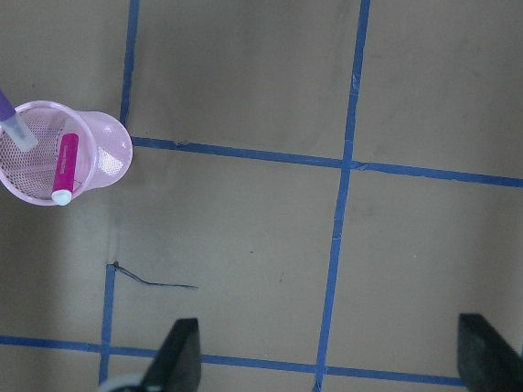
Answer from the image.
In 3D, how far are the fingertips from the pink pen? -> 12.3 inches
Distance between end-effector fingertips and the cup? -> 11.8 inches
